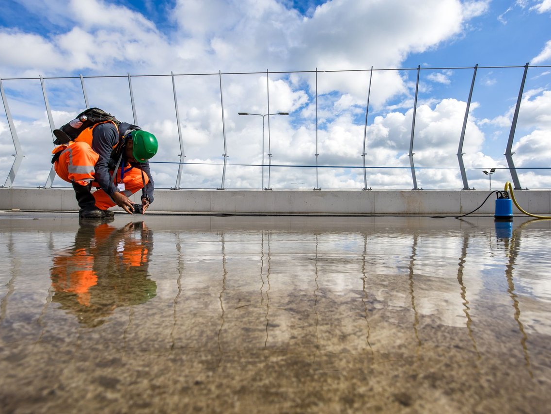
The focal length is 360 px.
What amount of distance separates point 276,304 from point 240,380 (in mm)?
513

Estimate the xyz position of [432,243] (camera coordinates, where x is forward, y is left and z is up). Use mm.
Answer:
(3086, -1379, -326)

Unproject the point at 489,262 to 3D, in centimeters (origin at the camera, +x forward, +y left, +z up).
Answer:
(209, -128, -33)

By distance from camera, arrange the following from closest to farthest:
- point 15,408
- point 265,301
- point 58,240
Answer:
point 15,408 < point 265,301 < point 58,240

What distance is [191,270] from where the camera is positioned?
6.07 ft

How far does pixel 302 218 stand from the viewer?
8.64m

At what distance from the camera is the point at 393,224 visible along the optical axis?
593 centimetres

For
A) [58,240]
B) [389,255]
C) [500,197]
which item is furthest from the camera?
[500,197]

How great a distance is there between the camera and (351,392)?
677mm

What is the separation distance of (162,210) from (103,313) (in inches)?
461

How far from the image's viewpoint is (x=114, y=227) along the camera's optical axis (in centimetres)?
482

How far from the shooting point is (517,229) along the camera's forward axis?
16.1ft

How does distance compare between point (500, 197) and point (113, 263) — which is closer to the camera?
point (113, 263)

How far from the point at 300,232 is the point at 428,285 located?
9.26 ft

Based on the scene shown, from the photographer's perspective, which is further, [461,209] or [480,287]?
[461,209]

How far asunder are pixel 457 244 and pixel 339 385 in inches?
107

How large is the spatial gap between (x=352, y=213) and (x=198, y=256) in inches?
368

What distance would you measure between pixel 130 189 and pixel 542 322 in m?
6.51

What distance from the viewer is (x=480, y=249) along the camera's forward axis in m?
2.70

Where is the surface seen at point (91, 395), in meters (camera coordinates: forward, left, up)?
(0.67, 0.34, -0.35)

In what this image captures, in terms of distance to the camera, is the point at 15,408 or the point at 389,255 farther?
the point at 389,255

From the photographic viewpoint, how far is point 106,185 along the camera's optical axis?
5.43 metres

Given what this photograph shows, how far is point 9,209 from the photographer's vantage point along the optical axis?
12664 mm
